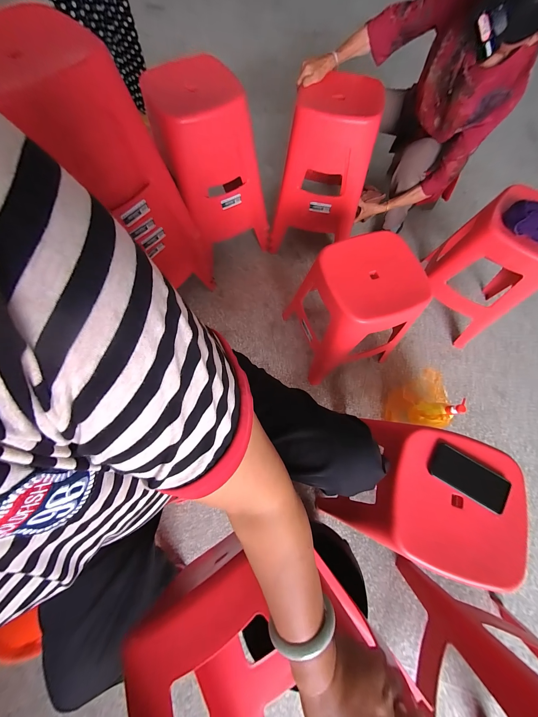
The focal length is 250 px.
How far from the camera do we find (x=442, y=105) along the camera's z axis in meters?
0.85

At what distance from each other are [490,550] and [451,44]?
1354 mm

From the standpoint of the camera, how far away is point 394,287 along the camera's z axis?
2.306ft

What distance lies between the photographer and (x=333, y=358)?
850 mm

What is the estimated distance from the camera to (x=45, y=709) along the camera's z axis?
703mm

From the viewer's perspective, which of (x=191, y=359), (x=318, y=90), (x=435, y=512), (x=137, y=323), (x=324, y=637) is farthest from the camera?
(x=318, y=90)

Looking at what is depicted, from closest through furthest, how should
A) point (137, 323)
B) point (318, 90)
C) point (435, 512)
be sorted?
point (137, 323) → point (435, 512) → point (318, 90)

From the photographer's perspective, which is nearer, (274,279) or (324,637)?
(324,637)

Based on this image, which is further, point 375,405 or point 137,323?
point 375,405

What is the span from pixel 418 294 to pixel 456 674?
4.184 ft

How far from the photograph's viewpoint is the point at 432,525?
0.53m

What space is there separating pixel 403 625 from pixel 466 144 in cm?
168.1

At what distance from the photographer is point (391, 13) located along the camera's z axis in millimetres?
748

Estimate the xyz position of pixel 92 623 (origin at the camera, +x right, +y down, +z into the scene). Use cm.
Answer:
(-30.7, 45.9, 42.8)

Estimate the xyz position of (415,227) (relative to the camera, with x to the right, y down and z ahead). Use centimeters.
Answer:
(84.5, -75.5, 142.0)

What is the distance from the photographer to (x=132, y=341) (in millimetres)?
102

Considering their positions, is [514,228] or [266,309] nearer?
[514,228]

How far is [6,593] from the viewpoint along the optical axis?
7.07 inches

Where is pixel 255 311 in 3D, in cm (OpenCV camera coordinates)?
(-6.4, -23.0, 119.7)

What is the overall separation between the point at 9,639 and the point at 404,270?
1364 mm

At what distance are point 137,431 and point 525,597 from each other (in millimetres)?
1503

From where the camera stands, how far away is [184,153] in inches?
30.55

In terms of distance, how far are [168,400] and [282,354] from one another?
1.03 metres
